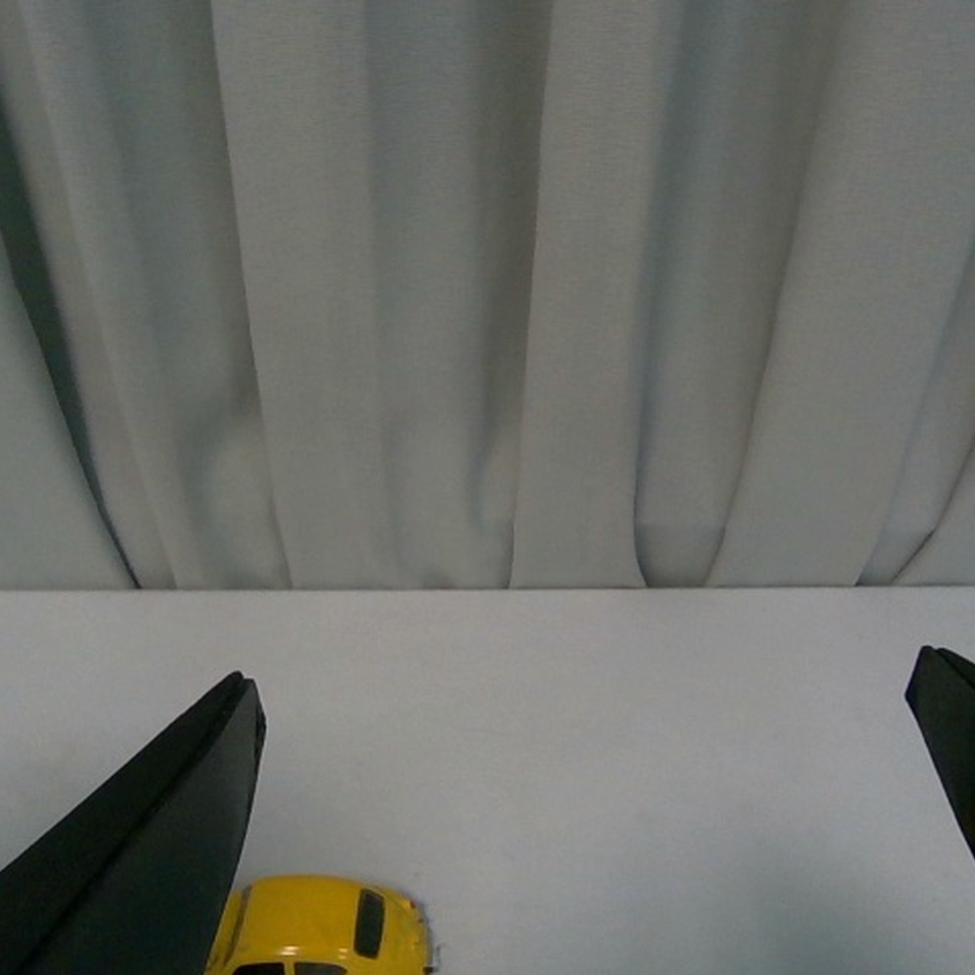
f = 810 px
**how should the end effector move to reach the yellow beetle toy at (319,927), relative to itself
Report lengths in centimetres.**
left by 7.3, down by 23.0, forward by 11.0

